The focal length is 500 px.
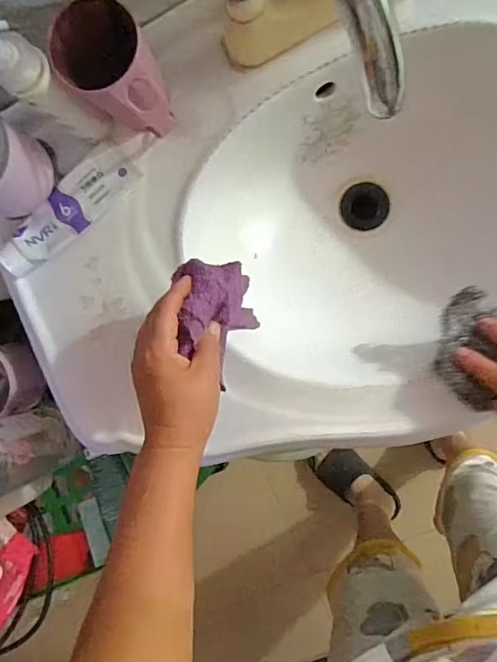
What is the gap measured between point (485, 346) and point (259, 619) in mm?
992

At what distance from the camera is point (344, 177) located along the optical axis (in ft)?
2.04

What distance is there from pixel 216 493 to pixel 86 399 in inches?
28.79

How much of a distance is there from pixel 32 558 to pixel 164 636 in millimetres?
388

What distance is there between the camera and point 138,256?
0.52 meters

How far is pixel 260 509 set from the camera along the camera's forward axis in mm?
1213

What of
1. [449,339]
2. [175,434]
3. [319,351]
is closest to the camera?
[175,434]

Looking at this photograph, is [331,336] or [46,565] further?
[46,565]

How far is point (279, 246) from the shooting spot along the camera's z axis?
0.60 m

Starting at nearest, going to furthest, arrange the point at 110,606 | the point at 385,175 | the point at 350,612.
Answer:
the point at 110,606 < the point at 385,175 < the point at 350,612

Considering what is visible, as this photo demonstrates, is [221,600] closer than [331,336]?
No

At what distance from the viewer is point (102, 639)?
1.032 ft

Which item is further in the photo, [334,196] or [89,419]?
[334,196]

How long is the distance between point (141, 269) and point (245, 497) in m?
0.83

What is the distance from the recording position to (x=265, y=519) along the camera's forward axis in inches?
47.80

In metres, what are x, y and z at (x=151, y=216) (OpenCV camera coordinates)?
(-0.100, -0.118, 0.519)

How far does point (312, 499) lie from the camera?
1219mm

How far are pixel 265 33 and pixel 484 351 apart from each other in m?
0.34

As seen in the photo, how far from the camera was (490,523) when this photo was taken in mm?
601

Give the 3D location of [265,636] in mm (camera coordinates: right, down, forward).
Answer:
(40, 701, 1165)

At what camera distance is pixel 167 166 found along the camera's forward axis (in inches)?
20.10

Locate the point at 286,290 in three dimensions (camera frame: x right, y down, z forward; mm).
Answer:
(43, -47, 580)

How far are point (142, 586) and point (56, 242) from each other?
1.131 feet
